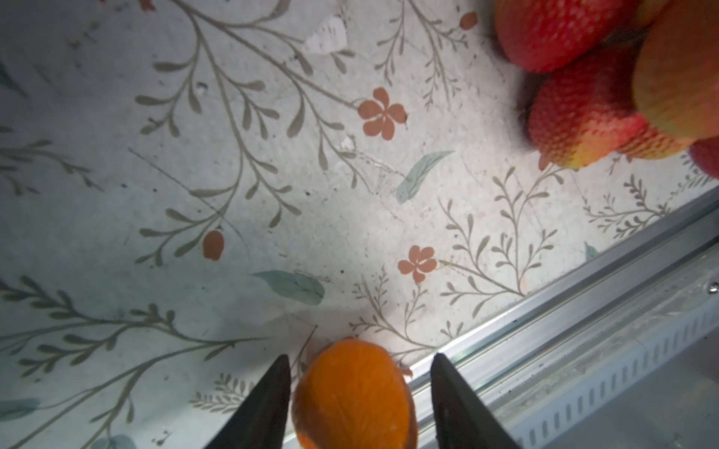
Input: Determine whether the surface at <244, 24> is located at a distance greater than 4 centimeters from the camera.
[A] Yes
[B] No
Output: A
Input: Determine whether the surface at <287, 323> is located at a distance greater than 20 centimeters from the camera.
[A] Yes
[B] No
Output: B
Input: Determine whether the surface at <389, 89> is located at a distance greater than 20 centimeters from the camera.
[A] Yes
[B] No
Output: B
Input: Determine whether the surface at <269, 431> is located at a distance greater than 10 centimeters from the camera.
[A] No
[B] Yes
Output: A
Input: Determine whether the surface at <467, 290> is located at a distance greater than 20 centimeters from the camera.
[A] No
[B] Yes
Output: A
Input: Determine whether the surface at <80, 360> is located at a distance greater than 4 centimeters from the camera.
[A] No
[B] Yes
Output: B
